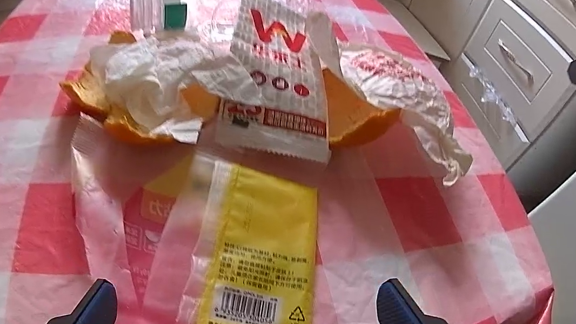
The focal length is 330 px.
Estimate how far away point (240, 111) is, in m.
0.191
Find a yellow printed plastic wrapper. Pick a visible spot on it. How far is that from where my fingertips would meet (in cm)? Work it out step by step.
Where the fingertips would meet: pixel (243, 276), depth: about 13.1 cm
Yellow printed plastic wrapper: pixel (254, 317), depth: about 14.0 cm
Ahead = object depth - fingertip depth = 14.0 - 13.1 = 0.9 cm
Right of the fingertips: about 0.5 cm
Down from the fingertips: about 2.2 cm
Straight-line distance = sqrt(ahead^2 + right^2 + down^2) = sqrt(0.9^2 + 0.5^2 + 2.2^2) = 2.4 cm
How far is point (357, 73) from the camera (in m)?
0.207
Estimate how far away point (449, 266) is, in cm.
17.7
